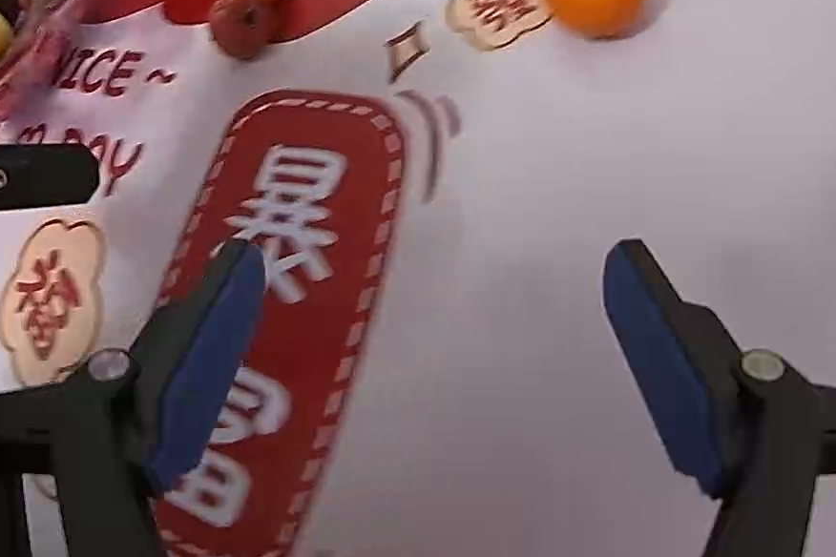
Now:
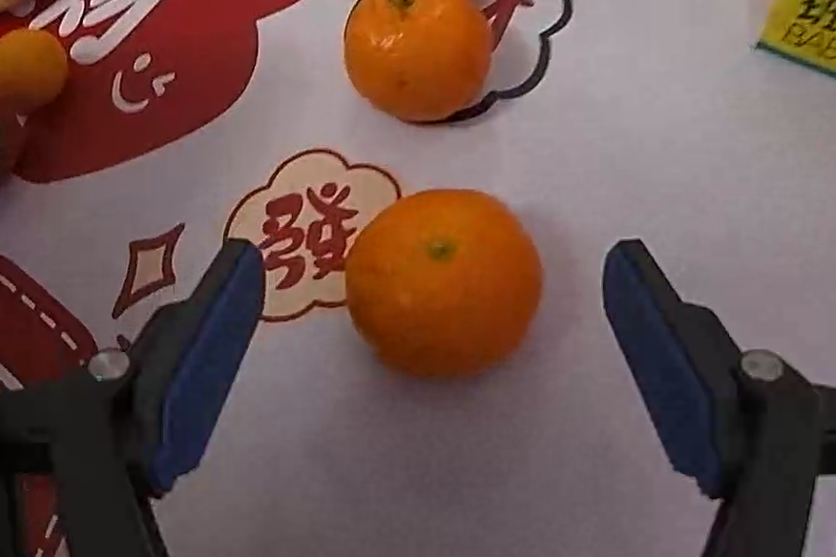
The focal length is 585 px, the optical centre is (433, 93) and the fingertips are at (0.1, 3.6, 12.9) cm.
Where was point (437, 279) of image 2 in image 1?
out of view
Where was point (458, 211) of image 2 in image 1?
out of view
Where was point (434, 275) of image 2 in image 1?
out of view
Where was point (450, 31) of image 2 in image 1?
out of view
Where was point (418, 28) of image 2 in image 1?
out of view
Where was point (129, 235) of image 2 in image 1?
[382, 40]
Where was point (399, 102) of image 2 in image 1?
out of view
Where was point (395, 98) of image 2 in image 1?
out of view
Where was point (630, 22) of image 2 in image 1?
out of view
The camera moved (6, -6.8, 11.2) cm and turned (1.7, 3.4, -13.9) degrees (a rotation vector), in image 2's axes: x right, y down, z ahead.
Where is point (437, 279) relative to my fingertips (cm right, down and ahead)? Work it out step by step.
Same point in image 1: out of view, so can't triangulate
Depth ≈ 11.8 cm
Right of the camera = (x − centre x) × depth ÷ focal length = (437 − 433) × 11.8 ÷ 585 = 0.1 cm
Down from the camera = (y − centre y) × depth ÷ focal length = (279 − 93) × 11.8 ÷ 585 = 3.8 cm
Offset = (right, down, depth) − fingertips = (0.1, 3.8, 11.8) − (0.1, 3.6, 12.9) = (0.0, 0.2, -1.1) cm
If I closed now, would that point be between the fingertips? yes
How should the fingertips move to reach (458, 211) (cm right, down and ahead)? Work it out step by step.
Same point in image 1: out of view, so can't triangulate
Depth ≈ 12.7 cm
Right of the camera = (x − centre x) × depth ÷ focal length = (458 − 433) × 12.7 ÷ 585 = 0.5 cm
Down from the camera = (y − centre y) × depth ÷ focal length = (211 − 93) × 12.7 ÷ 585 = 2.6 cm
Offset = (right, down, depth) − fingertips = (0.5, 2.6, 12.7) − (0.1, 3.6, 12.9) = (0.4, -1.0, -0.2) cm
If I closed now, would that point be between the fingertips? maybe
